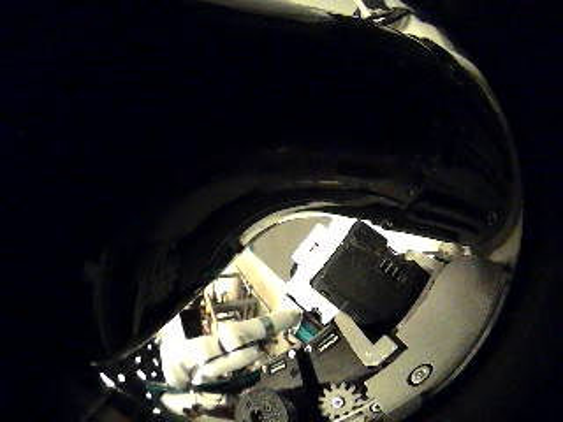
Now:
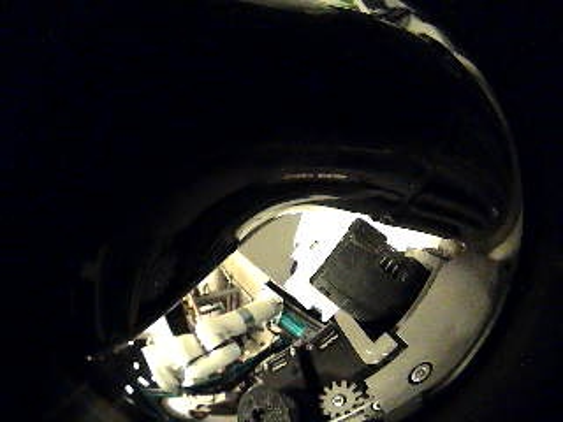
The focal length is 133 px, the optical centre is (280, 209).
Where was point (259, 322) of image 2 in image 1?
[278, 331]
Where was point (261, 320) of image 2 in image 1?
[280, 329]
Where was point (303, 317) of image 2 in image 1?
[316, 325]
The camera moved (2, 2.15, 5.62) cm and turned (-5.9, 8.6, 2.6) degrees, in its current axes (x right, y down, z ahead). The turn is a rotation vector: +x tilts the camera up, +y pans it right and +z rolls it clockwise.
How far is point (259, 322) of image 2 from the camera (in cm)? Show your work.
Match in image 1: (278, 331)
Lens distortion: too large to triangulate
Estimated depth ≈ 40.0 cm
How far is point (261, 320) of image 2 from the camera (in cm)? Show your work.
Match in image 1: (280, 329)
Lens distortion: too large to triangulate
Estimated depth ≈ 40.8 cm
